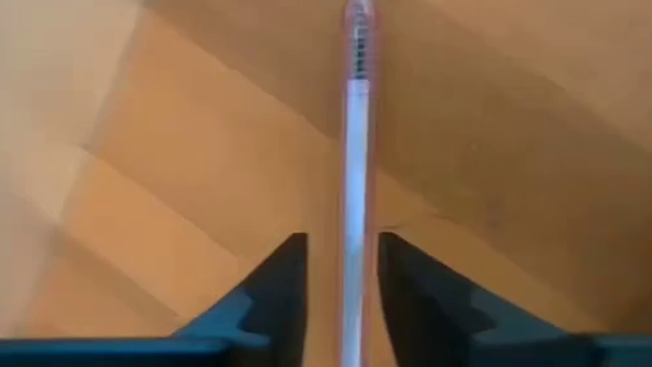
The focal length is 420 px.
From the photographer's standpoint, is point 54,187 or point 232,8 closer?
point 232,8

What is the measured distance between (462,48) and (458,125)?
2.0 centimetres

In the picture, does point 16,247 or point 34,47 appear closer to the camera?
point 34,47

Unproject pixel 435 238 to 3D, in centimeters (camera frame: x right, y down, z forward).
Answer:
(3.2, 1.6, 12.6)

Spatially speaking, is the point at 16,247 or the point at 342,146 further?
the point at 16,247

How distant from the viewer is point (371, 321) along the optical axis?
0.450 feet

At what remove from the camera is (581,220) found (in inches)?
4.59

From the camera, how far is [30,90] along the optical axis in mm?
138

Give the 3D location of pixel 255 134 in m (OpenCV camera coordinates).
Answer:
(-0.022, -0.015, 0.127)

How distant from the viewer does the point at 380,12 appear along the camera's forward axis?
0.111 m

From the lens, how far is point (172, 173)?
137mm

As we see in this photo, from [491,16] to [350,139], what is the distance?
0.156 ft

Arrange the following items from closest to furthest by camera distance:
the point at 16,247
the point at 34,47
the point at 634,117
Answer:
the point at 634,117, the point at 34,47, the point at 16,247

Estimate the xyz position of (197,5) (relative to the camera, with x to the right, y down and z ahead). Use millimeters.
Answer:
(-38, -52, 120)

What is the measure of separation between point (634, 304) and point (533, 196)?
0.042m

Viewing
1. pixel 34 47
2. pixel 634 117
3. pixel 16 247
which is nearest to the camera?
pixel 634 117

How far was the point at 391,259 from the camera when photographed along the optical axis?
0.301ft

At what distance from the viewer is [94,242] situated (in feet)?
0.495

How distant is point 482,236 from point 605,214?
0.032 metres

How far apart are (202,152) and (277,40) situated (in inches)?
1.67

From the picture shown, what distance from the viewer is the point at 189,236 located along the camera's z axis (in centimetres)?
14.2

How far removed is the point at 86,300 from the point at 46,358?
0.147m

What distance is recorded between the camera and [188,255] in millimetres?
144
